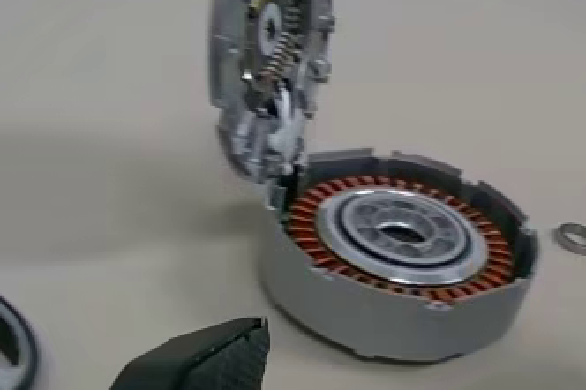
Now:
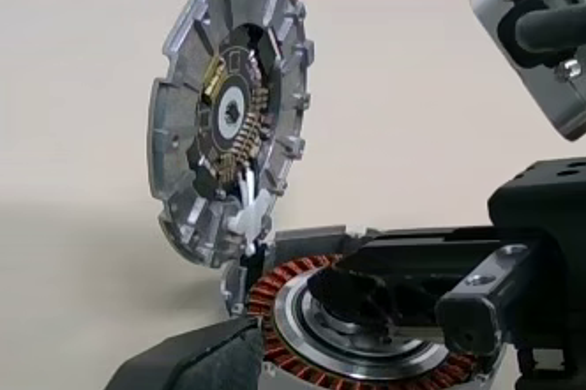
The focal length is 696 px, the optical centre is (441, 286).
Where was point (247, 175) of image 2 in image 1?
[283, 95]
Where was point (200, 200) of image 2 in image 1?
[248, 113]
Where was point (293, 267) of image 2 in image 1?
[334, 187]
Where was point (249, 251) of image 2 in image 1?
[287, 171]
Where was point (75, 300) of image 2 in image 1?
[125, 219]
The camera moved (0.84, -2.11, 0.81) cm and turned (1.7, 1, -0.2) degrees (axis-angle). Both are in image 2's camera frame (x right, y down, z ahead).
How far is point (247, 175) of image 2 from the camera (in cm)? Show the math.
Match in image 1: (283, 95)
Lens distortion: small
With the camera's turn undone = (283, 95) rotated by (-1.7, -1, 0.2) degrees = (272, 116)
Parallax in y = 116 − 175 = -59 px
Pixels from centre = 116 − 286 = -170 px
Depth = (focal length × move down − pixels from centre × move ahead) ÷ parallax = (696 × (-2.11) − (-170) × 0.81) ÷ (-59) = (-1468.56 − (-137.7)) ÷ (-59) = -1330.86 ÷ (-59) = 22.6 cm
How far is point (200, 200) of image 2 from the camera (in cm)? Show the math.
Match in image 1: (248, 113)
Lens distortion: small
With the camera's turn undone = (248, 113) rotated by (-1.7, -1, 0.2) degrees = (237, 133)
Parallax in y = 133 − 200 = -67 px
Pixels from centre = 133 − 286 = -153 px
Depth = (focal length × move down − pixels from centre × move ahead) ÷ parallax = (696 × (-2.11) − (-153) × 0.81) ÷ (-67) = (-1468.56 − (-123.93)) ÷ (-67) = -1344.63 ÷ (-67) = 20.1 cm
